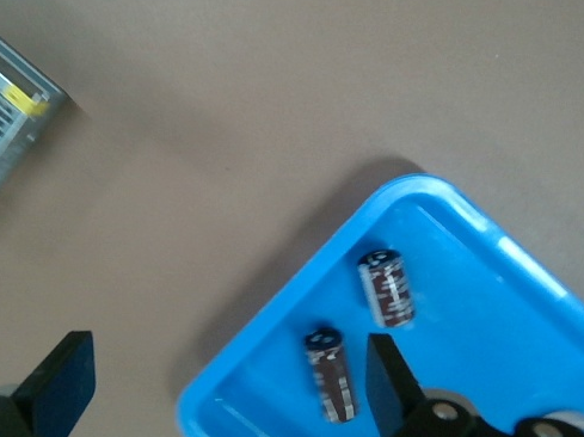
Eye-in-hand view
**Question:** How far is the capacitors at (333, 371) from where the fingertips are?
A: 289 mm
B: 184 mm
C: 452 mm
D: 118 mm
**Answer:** B

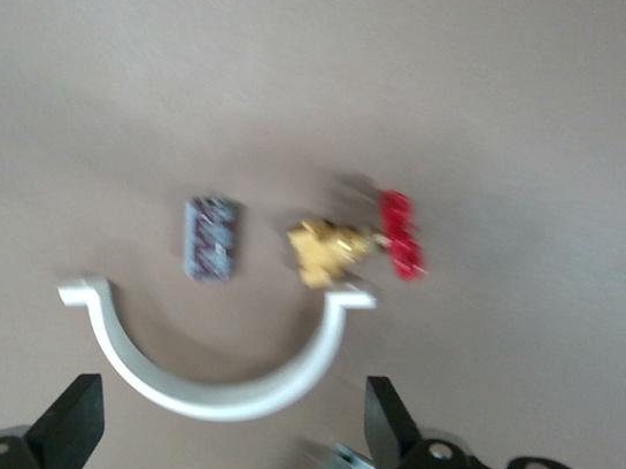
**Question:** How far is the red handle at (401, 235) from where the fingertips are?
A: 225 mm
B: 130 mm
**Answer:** B

